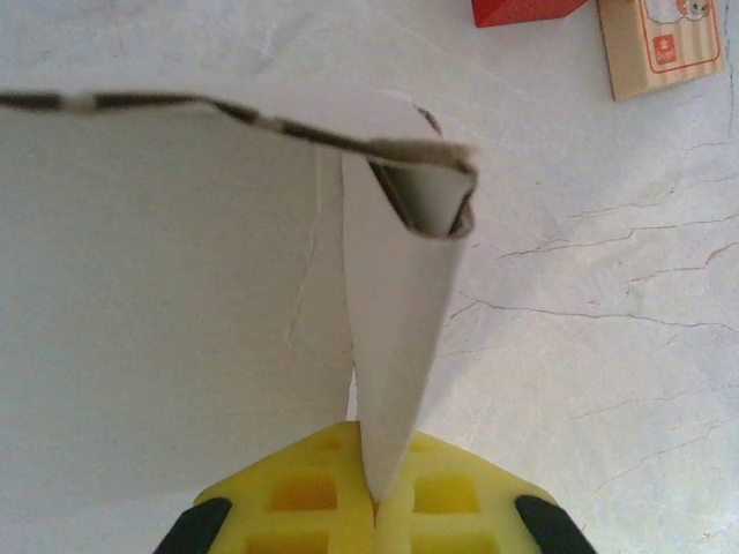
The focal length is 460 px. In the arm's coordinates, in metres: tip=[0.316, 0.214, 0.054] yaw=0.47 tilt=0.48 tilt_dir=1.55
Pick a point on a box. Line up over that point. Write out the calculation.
Box: pixel (222, 247)
Going straight down, the gripper lands at: (338, 396)
Gap right in the image ≈ -0.031 m
Gap up in the image ≈ 0.042 m
Image right, in the arm's axes = (cos(yaw), sin(yaw)) = (cos(0.47), sin(0.47)) = (0.892, 0.453)
Image up, in the arm's axes = (-sin(yaw), cos(yaw)) = (-0.453, 0.892)
Move = gap right * image right + gap up * image up = -0.031 * (0.892, 0.453) + 0.042 * (-0.453, 0.892) = (-0.047, 0.023) m
Target = tip + move = (0.316, 0.214) + (-0.047, 0.023) = (0.269, 0.237) m
Distance to move = sqrt((-0.047)^2 + 0.023^2) = 0.052 m
Already lined up (within 0.02 m)? 0.052 >= 0.02, so no
